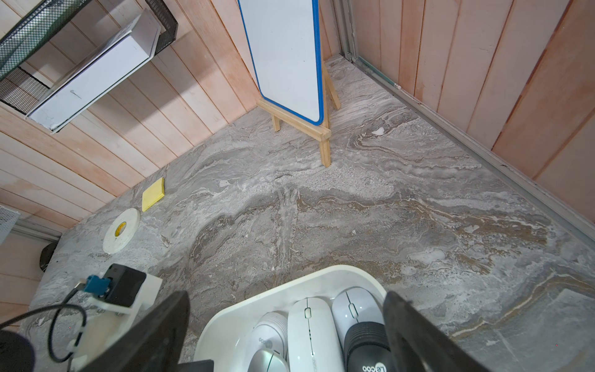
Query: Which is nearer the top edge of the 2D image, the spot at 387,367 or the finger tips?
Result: The finger tips.
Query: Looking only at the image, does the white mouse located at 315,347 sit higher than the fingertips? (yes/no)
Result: No.
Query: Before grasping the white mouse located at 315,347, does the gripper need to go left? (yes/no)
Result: No.
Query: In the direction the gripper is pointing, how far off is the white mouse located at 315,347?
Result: 6.1cm.
